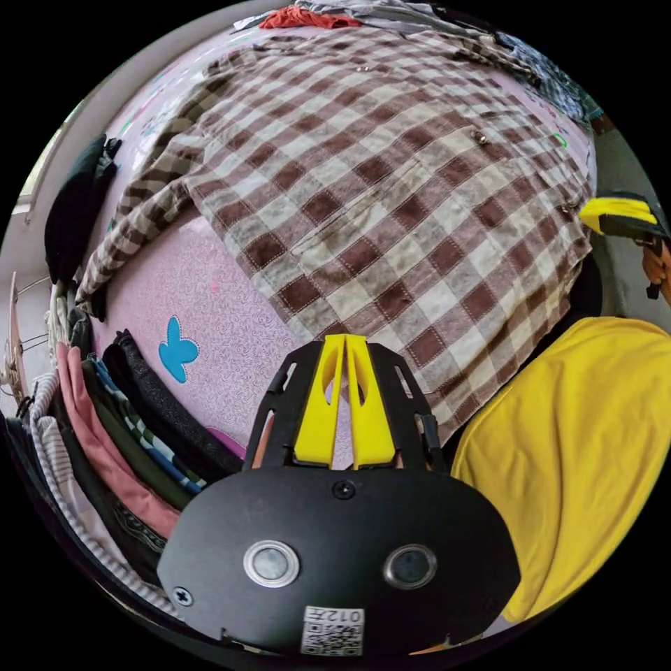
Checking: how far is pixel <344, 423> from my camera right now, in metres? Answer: 0.219 metres, roughly.
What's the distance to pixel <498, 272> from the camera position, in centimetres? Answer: Roughly 15.6 centimetres from the viewpoint.
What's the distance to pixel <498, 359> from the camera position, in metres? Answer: 0.179 metres.
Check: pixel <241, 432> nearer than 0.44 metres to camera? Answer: yes
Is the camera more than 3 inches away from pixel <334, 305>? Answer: yes
